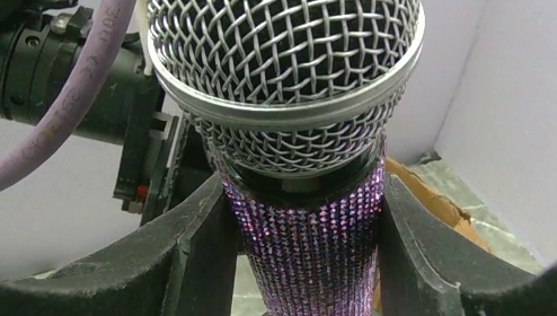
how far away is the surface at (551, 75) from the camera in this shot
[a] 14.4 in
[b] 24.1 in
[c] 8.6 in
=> b
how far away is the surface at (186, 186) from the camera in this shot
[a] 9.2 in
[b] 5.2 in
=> a
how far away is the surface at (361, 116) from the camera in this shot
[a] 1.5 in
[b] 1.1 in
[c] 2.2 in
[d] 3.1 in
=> d
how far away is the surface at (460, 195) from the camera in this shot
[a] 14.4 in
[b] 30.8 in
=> b
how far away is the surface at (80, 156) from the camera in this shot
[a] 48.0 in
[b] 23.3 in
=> b
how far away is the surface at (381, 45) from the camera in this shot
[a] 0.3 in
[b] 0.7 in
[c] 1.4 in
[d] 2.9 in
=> d
